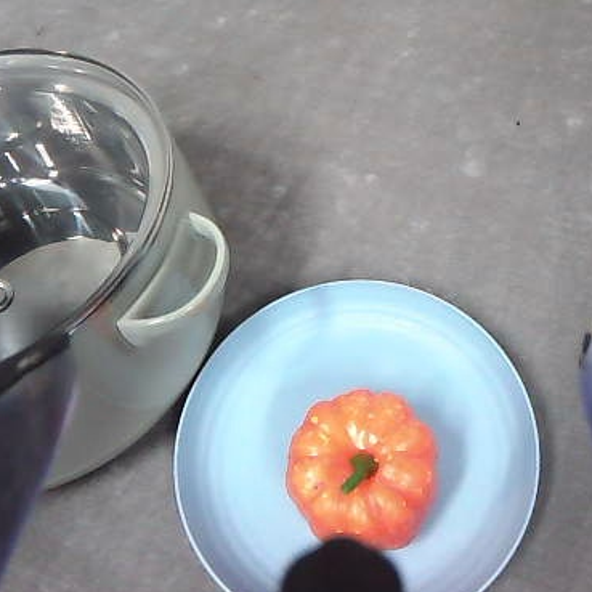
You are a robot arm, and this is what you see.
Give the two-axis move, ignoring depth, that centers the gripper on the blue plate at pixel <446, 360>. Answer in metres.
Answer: 0.071 right, 0.169 down
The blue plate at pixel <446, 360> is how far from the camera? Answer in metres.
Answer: 0.436
